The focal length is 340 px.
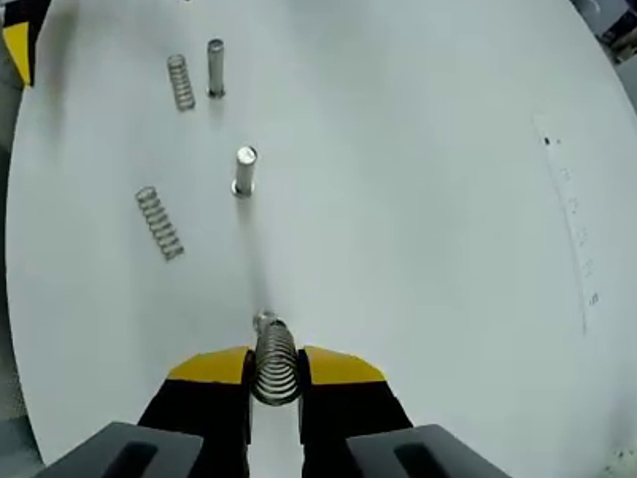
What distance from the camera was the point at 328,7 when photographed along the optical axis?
303mm

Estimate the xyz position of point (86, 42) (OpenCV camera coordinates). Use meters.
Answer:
(-0.219, -0.189, 0.227)

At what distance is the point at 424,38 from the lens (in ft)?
1.08

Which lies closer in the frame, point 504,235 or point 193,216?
point 193,216

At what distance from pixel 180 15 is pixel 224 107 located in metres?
0.13

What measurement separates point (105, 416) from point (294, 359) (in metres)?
0.17

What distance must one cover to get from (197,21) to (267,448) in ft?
1.22

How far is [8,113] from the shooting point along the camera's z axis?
8.42 inches

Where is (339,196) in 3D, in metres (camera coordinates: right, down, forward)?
(0.016, -0.032, 0.254)

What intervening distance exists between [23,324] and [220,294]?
0.517ft

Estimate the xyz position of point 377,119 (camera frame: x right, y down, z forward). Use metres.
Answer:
(0.054, -0.103, 0.280)

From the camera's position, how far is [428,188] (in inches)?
10.93

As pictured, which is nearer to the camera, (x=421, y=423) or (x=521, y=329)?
(x=421, y=423)

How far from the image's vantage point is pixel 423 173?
280 mm

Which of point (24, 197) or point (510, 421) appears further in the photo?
point (510, 421)

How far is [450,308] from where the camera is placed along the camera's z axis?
0.851 feet

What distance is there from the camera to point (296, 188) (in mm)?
246

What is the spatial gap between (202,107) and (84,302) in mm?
176

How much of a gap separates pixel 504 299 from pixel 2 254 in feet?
1.51

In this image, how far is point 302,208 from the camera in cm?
24.4

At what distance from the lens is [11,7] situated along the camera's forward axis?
0.11 metres

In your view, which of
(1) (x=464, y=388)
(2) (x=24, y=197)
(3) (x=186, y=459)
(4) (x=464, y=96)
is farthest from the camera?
(4) (x=464, y=96)

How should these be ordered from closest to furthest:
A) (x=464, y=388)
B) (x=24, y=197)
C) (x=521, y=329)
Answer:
(x=24, y=197) → (x=464, y=388) → (x=521, y=329)
